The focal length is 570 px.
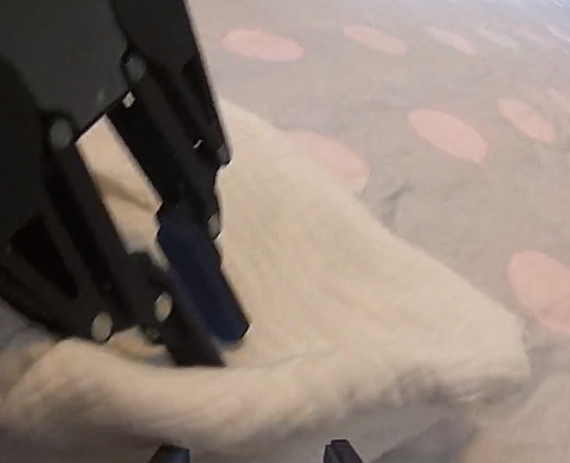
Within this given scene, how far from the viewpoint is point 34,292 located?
0.131 meters

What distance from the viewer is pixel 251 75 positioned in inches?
18.83

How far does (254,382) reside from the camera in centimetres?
14.9

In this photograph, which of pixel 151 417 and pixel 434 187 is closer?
pixel 151 417

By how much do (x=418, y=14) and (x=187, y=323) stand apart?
2.290 ft

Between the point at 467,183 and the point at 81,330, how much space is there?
0.356 metres

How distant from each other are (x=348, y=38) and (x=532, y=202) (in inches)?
10.71

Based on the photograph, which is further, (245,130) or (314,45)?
(314,45)

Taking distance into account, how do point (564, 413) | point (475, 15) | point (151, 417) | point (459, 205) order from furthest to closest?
point (475, 15), point (459, 205), point (564, 413), point (151, 417)

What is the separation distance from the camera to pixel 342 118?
457 mm

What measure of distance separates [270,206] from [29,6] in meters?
0.159

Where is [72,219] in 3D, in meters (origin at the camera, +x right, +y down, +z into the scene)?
(-0.056, -0.004, 0.150)

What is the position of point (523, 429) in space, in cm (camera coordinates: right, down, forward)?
(12.4, 9.8, 27.0)

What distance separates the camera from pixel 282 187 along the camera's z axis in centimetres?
28.1

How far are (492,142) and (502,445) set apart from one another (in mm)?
320

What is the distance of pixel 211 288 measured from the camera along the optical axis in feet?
0.664

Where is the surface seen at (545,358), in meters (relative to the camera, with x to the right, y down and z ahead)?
(0.153, 0.070, 0.313)

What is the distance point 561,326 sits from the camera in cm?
34.0

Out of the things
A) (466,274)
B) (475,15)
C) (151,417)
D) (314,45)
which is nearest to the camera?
(151,417)

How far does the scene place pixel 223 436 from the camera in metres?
0.144

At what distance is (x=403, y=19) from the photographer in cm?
72.1

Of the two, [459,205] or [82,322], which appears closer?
[82,322]

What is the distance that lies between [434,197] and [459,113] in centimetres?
16.4
